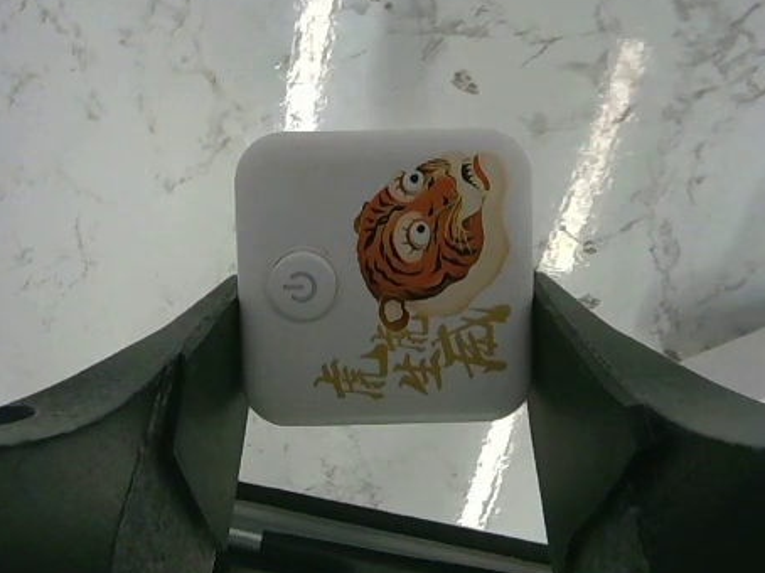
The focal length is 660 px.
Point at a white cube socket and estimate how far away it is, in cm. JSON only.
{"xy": [385, 267], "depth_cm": 12.7}
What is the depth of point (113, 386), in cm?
8.6
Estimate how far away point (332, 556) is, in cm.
34.2
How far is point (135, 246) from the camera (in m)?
0.276
